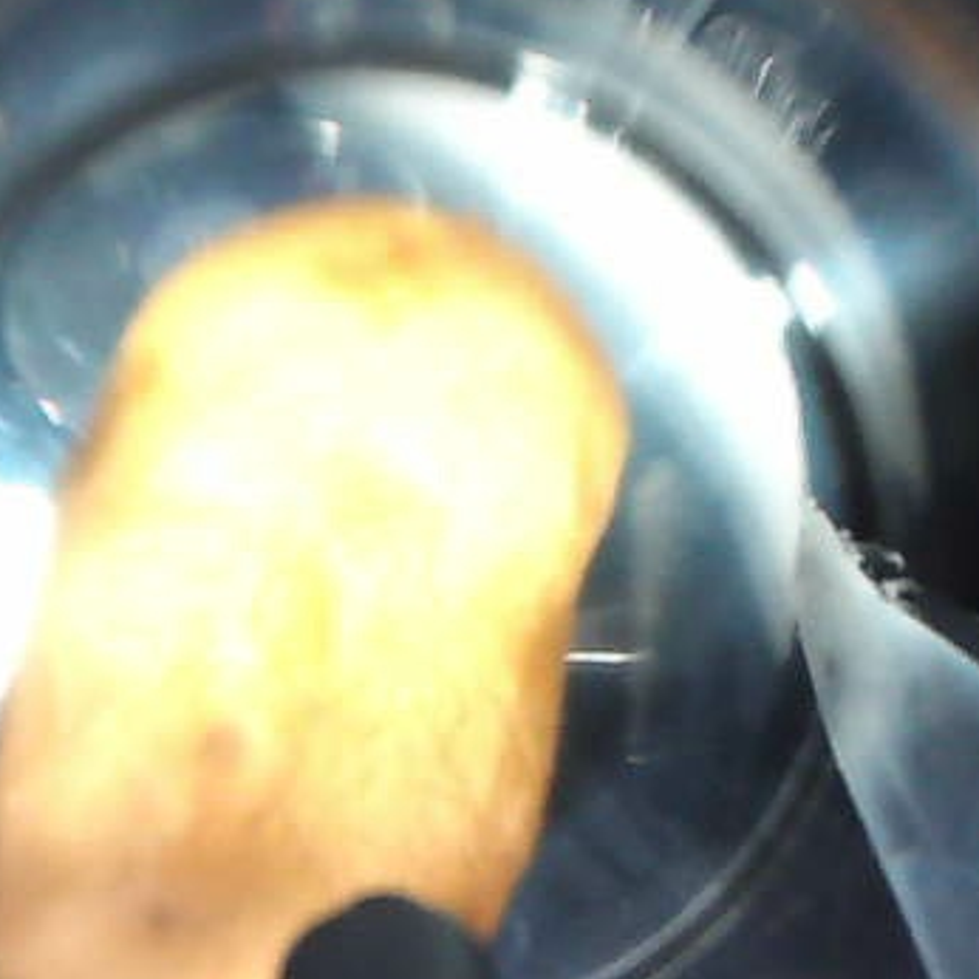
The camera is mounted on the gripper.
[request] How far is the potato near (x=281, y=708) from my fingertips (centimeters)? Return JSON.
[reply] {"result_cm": 3.0}
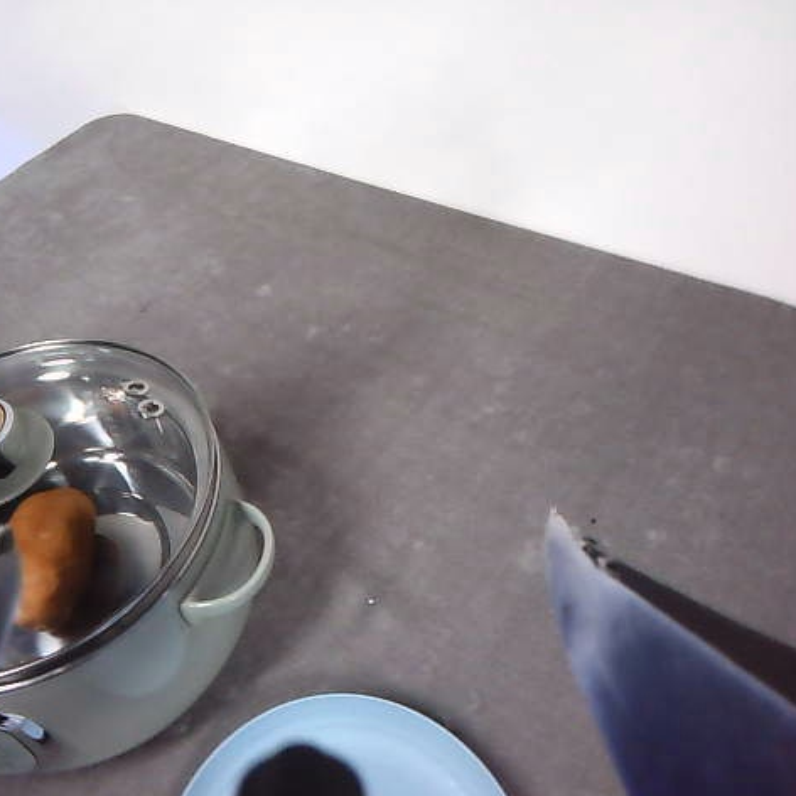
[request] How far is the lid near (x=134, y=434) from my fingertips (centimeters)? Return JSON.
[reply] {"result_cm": 39.7}
